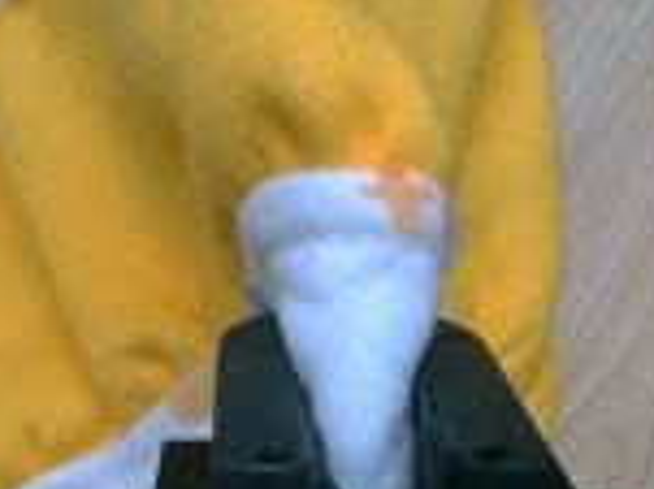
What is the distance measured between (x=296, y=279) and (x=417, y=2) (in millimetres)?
39

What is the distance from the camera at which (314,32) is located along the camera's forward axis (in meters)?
0.097

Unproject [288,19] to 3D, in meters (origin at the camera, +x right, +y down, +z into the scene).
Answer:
(-0.004, -0.022, 0.097)

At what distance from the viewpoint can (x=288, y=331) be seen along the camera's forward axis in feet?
0.318

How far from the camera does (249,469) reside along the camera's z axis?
0.253 feet

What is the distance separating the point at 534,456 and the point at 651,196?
0.591 ft

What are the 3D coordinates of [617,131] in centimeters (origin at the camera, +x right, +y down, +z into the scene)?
(7.4, -2.8, 25.3)

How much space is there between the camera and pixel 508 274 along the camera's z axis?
0.146 metres

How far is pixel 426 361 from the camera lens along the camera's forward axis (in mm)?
96

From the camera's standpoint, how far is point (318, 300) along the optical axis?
95mm

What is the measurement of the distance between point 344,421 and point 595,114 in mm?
185

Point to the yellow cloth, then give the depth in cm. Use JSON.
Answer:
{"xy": [262, 97], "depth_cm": 9.7}

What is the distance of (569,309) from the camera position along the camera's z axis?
8.99 inches

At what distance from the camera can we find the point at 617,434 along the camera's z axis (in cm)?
21.5
